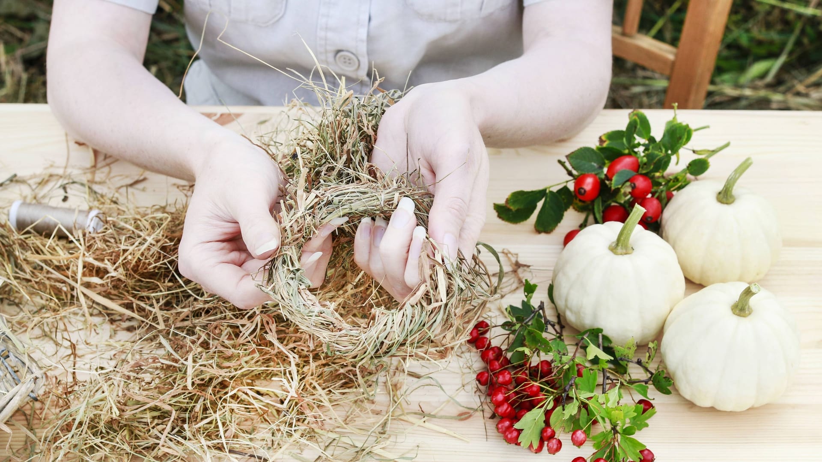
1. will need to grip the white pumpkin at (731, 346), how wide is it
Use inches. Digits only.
3.4
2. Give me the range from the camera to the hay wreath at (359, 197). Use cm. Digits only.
50.7
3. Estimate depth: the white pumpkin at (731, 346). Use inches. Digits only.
19.9
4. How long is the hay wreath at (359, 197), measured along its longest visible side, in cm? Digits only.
18.0
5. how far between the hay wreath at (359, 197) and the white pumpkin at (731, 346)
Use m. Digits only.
0.252
